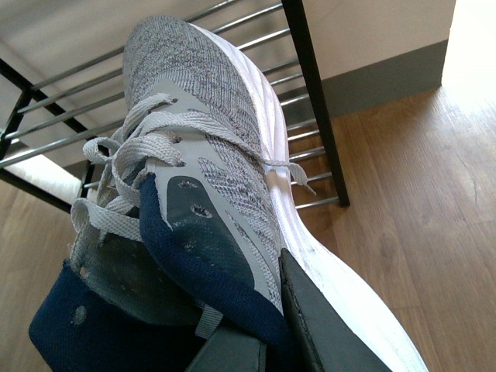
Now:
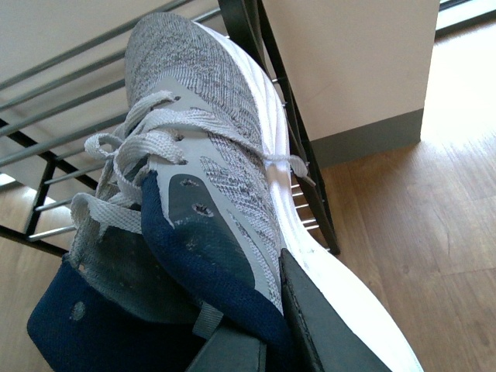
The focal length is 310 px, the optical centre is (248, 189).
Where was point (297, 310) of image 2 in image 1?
on the gripper
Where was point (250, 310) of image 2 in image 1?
on the gripper
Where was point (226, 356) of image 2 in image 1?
on the gripper
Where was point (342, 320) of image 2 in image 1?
on the gripper
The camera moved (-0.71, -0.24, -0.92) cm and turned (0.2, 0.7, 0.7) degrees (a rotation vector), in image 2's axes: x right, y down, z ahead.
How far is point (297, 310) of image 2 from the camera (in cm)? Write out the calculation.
Match in image 1: it moves with the camera, so can't triangulate
Estimated depth ≈ 6.9 cm
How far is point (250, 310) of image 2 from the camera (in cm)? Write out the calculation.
Match in image 1: it moves with the camera, so can't triangulate
Estimated depth ≈ 6.7 cm
